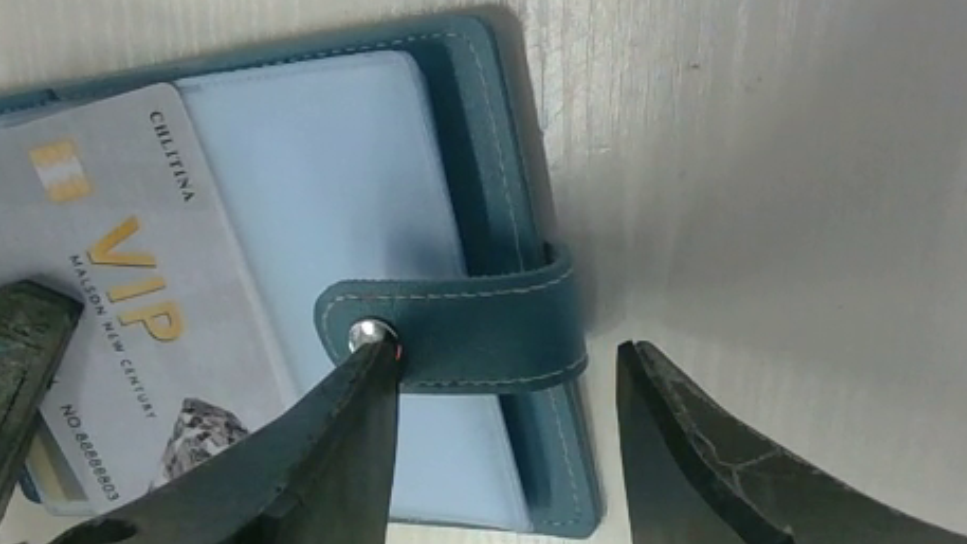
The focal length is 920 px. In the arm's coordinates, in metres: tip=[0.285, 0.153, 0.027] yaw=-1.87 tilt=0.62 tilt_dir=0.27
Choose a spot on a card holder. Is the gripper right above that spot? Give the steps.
Card holder: pixel (489, 327)
Spot straight below the gripper: (508, 352)
Gap right in the picture ≈ -0.003 m
Gap up in the picture ≈ 0.004 m
Picture right, in the arm's axes = (cos(yaw), sin(yaw)) = (cos(-1.87), sin(-1.87)) = (-0.295, -0.956)
Picture up, in the arm's axes = (-sin(yaw), cos(yaw)) = (0.956, -0.295)
Move = gap right × picture right + gap up × picture up = -0.003 × (-0.295, -0.956) + 0.004 × (0.956, -0.295) = (0.005, 0.002) m
Target = tip + move = (0.285, 0.153) + (0.005, 0.002) = (0.290, 0.155) m
Length of the move = √(0.005² + 0.002²) = 0.005 m
Lined up (within 0.02 m)? 0.005 < 0.02, so yes
